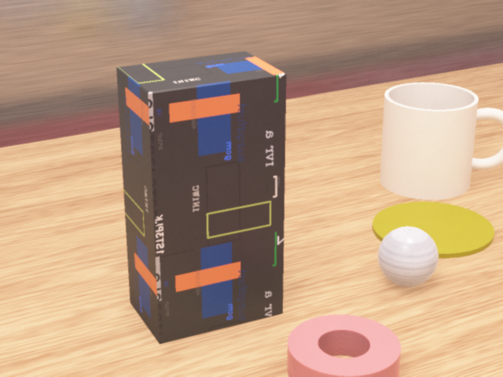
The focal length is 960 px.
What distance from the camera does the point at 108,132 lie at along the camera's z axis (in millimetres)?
984

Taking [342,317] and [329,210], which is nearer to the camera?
[342,317]

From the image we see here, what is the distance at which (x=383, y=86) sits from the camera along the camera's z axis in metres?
1.128

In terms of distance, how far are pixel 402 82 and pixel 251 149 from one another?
1.933 ft

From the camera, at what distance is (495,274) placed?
2.311ft

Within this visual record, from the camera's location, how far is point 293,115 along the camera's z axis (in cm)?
103.2

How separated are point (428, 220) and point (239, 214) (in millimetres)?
231

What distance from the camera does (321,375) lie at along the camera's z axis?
55.7cm

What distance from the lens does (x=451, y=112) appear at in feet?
2.618

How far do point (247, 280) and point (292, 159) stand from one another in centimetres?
30.1

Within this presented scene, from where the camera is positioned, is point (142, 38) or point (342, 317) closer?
point (342, 317)

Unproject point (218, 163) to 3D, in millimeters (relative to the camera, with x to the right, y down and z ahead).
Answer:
(-20, -15, 587)

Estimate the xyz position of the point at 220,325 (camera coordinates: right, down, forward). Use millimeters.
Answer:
(-21, 91, 633)

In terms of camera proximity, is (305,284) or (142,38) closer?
(305,284)

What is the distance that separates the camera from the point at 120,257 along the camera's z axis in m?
0.730

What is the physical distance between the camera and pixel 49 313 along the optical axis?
25.72 inches

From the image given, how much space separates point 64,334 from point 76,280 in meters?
0.075
